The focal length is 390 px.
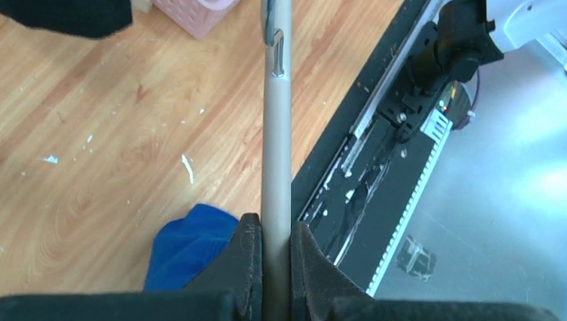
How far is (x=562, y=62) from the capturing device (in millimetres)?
737

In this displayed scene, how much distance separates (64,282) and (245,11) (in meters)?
0.38

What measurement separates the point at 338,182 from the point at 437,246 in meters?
0.17

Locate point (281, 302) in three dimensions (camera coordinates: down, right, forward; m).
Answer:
(0.040, -0.001, 0.111)

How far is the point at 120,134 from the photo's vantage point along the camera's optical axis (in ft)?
1.40

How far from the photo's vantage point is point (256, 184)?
46.9cm

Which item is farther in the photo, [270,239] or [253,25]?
[253,25]

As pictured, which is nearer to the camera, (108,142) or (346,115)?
(108,142)

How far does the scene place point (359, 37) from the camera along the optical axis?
0.58m

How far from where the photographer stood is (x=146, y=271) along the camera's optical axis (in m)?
0.40

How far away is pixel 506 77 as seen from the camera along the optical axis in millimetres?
672

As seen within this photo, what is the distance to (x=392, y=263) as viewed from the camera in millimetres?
504

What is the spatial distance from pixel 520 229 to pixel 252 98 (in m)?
0.46

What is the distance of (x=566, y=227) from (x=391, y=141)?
35.4 cm

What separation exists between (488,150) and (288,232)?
1.924ft

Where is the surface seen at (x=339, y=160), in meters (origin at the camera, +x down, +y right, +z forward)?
(0.001, 0.073, 0.517)

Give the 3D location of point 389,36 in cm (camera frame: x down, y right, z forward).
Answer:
(-18.7, 16.1, 60.4)

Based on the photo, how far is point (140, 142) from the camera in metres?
0.43

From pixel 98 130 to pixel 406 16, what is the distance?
0.48 meters

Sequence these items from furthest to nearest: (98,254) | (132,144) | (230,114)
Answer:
(230,114) → (132,144) → (98,254)

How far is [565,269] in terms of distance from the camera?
615 millimetres

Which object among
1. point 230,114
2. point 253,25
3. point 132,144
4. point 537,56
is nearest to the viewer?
point 132,144

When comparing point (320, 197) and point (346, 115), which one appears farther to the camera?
point (346, 115)
